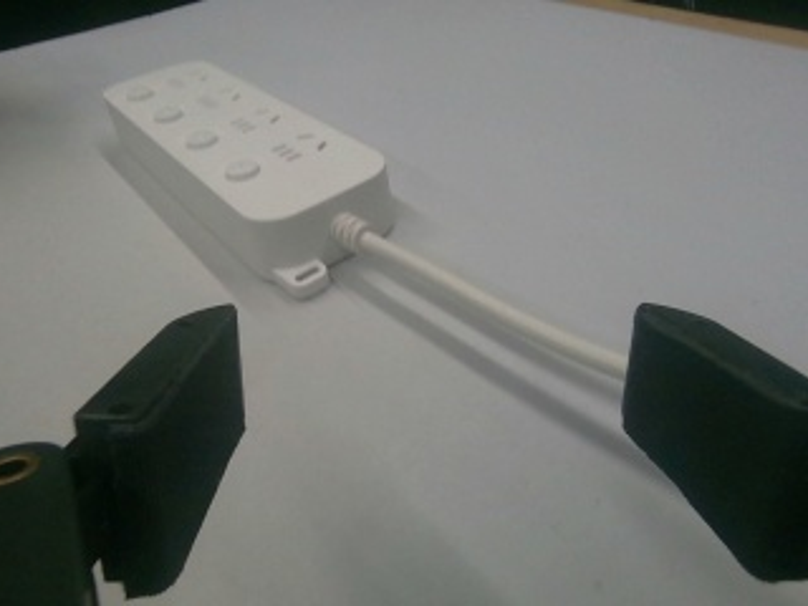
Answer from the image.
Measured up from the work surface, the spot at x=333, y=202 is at 0.029 m.
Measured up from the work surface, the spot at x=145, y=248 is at 0.000 m.
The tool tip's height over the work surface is 0.063 m.
